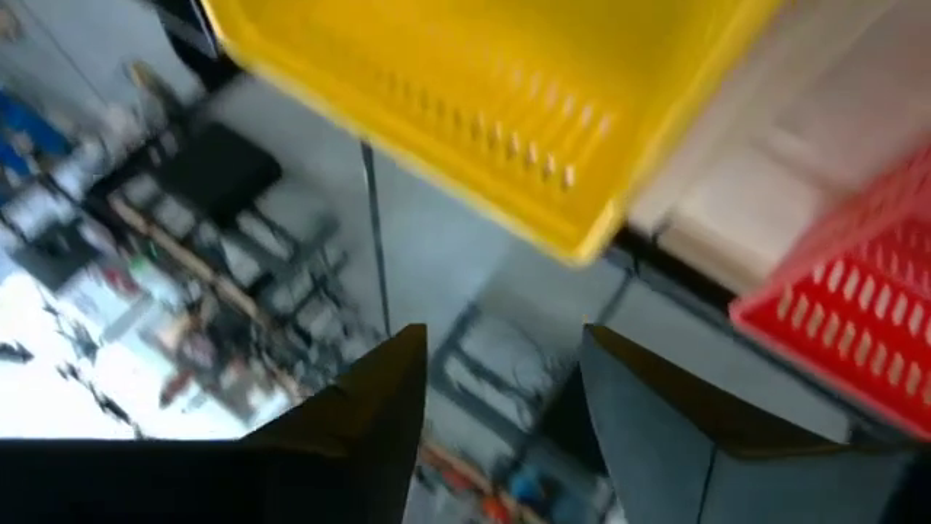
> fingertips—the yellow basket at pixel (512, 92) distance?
Distance from the claw tips to the yellow basket at pixel (512, 92) is estimated at 115 mm.
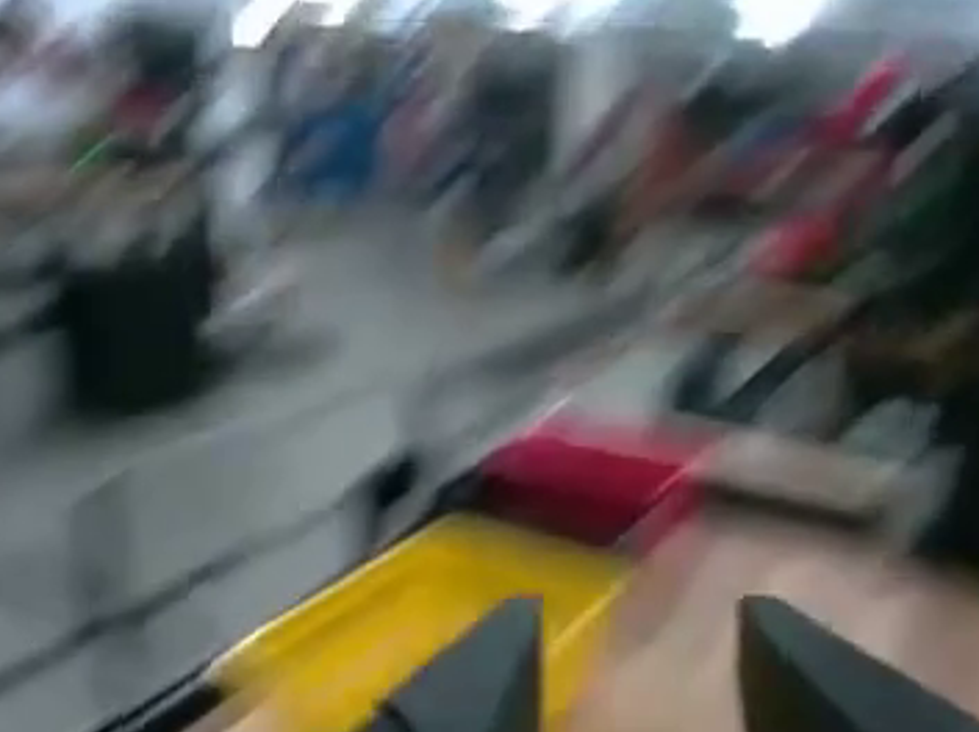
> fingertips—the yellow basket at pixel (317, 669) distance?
Distance from the claw tips to the yellow basket at pixel (317, 669) is estimated at 354 mm.
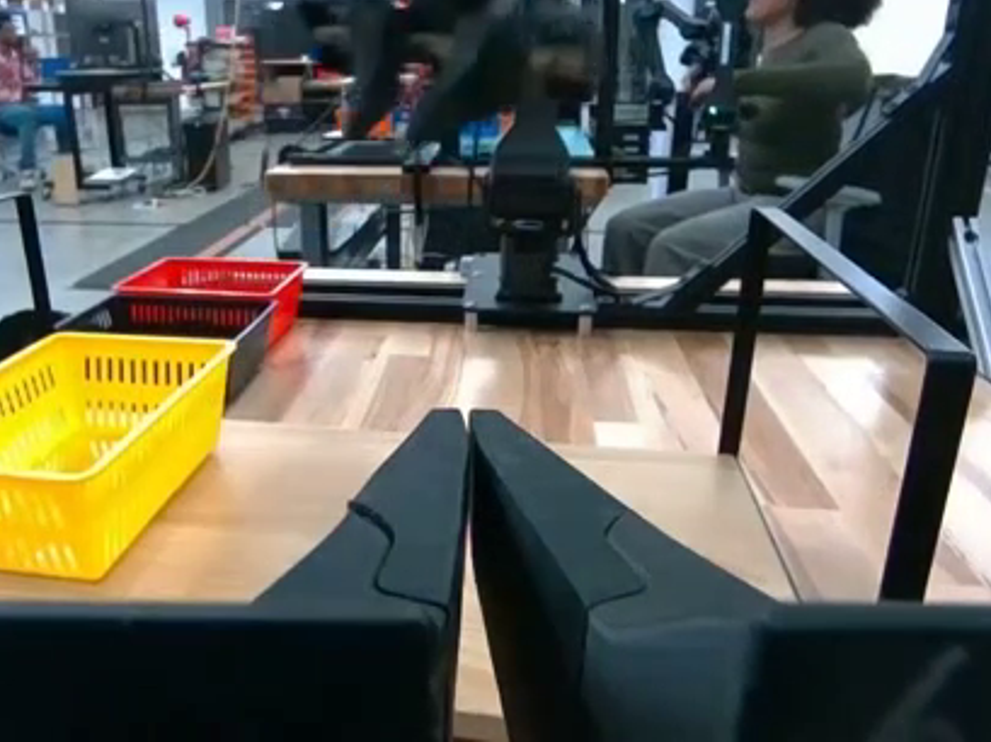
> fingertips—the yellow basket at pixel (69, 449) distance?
Distance from the claw tips to the yellow basket at pixel (69, 449) is estimated at 387 mm.
